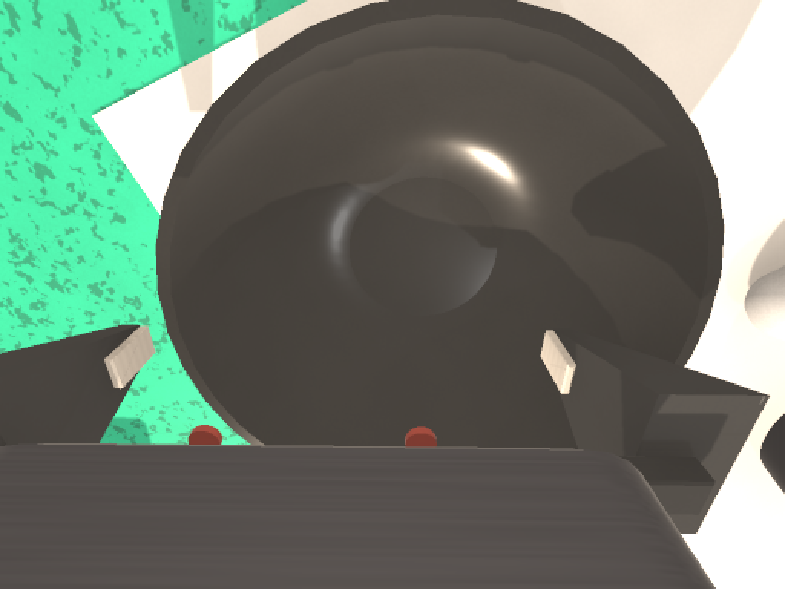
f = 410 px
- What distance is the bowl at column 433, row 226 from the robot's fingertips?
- It measures 4.8 cm.
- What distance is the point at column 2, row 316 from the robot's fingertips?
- It measures 14.4 cm.
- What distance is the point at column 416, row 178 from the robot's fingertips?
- It measures 5.4 cm.
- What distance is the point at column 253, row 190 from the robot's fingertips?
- It measures 4.7 cm.
